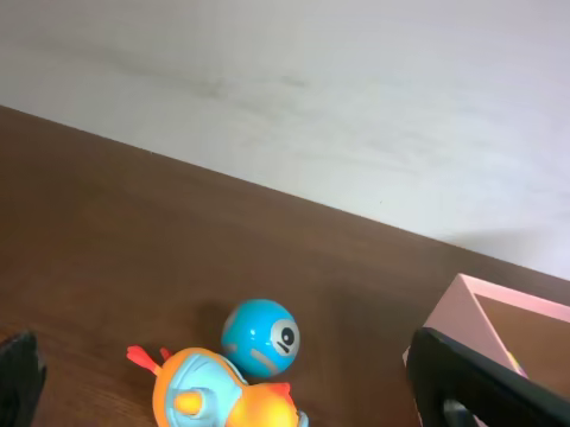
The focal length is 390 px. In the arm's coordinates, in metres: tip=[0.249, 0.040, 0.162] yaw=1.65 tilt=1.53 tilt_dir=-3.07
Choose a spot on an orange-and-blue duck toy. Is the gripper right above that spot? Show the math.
Orange-and-blue duck toy: pixel (206, 397)
Where the gripper would land: below the picture
Gap right in the picture ≈ 0.017 m
Gap up in the picture ≈ 0.075 m
Picture right, in the arm's axes = (cos(yaw), sin(yaw)) = (cos(1.65), sin(1.65)) = (-0.079, 0.997)
Picture up, in the arm's axes = (-sin(yaw), cos(yaw)) = (-0.997, -0.079)
Move = gap right × picture right + gap up × picture up = 0.017 × (-0.079, 0.997) + 0.075 × (-0.997, -0.079) = (-0.076, 0.011) m
Target = tip + move = (0.249, 0.040) + (-0.076, 0.011) = (0.173, 0.051) m
Distance to move = √((-0.076)² + 0.011²) = 0.077 m
Lined up (within 0.02 m)? 0.077 ≥ 0.02, so no
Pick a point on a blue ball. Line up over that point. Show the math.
Blue ball: pixel (260, 331)
Where the gripper would land: below the picture
Gap right in the picture ≈ 0.053 m
Gap up in the picture ≈ 0.131 m
Picture right, in the arm's axes = (cos(yaw), sin(yaw)) = (cos(1.65), sin(1.65)) = (-0.079, 0.997)
Picture up, in the arm's axes = (-sin(yaw), cos(yaw)) = (-0.997, -0.079)
Move = gap right × picture right + gap up × picture up = 0.053 × (-0.079, 0.997) + 0.131 × (-0.997, -0.079) = (-0.135, 0.042) m
Target = tip + move = (0.249, 0.040) + (-0.135, 0.042) = (0.114, 0.082) m
Distance to move = √((-0.135)² + 0.042²) = 0.141 m
Lined up already (within 0.02 m)? 0.141 ≥ 0.02, so no
